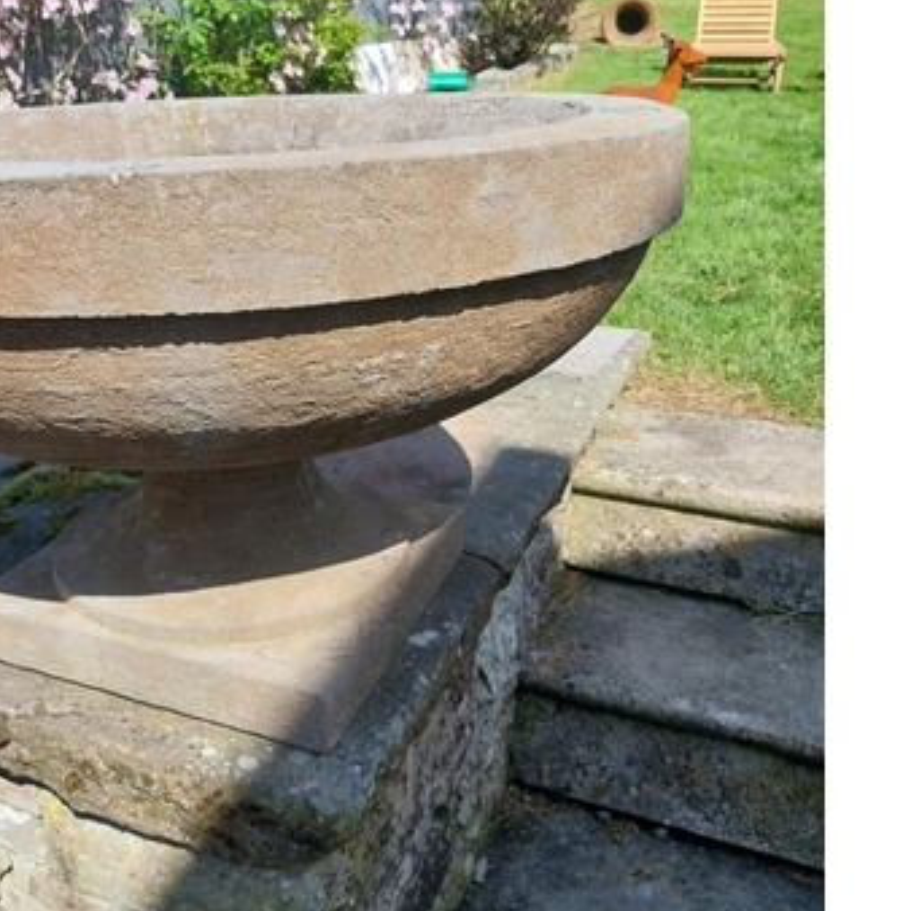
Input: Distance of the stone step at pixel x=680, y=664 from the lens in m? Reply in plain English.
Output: 1.66 m or so.
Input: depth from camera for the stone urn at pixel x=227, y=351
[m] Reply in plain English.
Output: I'd estimate 1.18 m.
